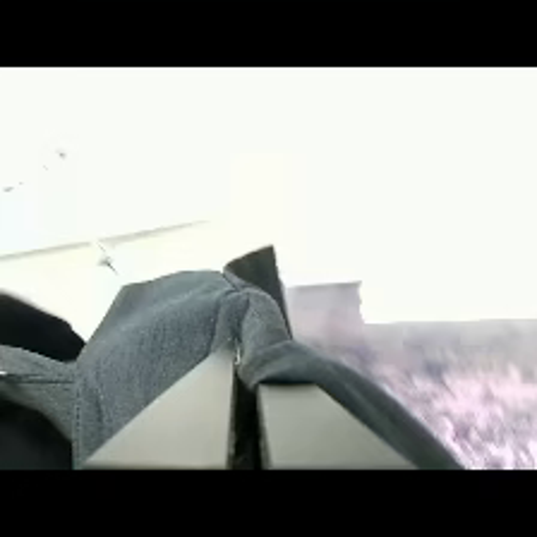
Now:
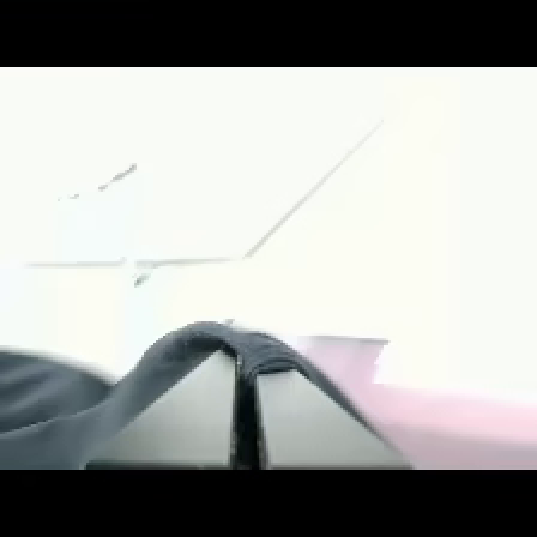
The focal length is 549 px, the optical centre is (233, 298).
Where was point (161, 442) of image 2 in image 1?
on the gripper
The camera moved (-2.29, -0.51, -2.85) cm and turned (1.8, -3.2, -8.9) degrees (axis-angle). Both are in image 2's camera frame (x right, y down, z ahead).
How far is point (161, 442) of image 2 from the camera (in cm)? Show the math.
In image 1: it moves with the camera, so can't triangulate
Depth ≈ 10.3 cm
